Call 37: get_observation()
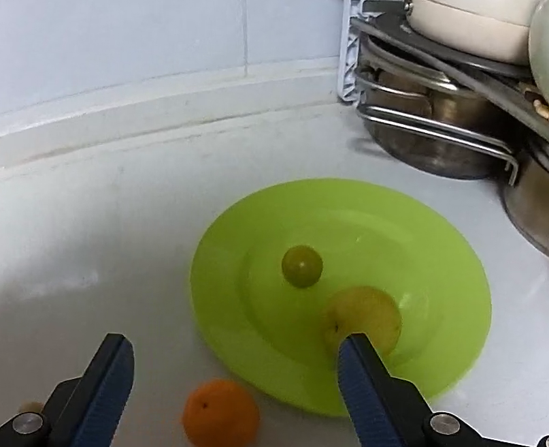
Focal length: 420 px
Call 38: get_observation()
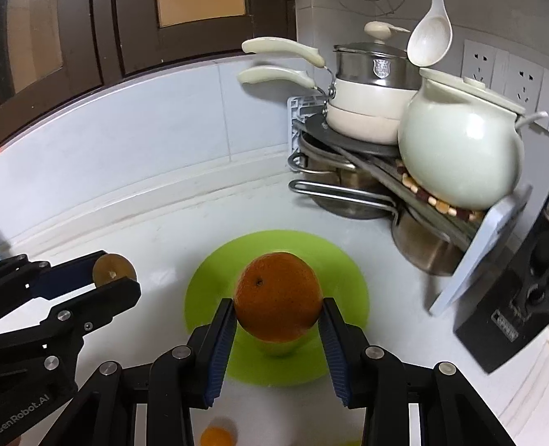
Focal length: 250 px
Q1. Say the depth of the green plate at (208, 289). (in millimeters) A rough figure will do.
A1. About 305 mm.

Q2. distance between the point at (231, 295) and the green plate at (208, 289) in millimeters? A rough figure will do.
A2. About 31 mm.

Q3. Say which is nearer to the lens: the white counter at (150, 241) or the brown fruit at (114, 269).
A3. The brown fruit.

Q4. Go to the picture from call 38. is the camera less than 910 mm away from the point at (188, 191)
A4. Yes.

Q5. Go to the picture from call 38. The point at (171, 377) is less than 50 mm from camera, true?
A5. No.

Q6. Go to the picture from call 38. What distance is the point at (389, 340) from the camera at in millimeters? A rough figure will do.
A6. About 247 mm.

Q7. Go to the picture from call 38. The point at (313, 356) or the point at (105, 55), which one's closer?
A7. The point at (313, 356).

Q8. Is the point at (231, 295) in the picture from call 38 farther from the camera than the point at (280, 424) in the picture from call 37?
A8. Yes.

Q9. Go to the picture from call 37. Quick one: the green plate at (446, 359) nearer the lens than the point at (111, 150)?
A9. Yes.

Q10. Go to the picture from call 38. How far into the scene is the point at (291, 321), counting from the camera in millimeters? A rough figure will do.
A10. About 98 mm.

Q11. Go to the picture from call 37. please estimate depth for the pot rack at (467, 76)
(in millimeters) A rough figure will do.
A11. About 324 mm.

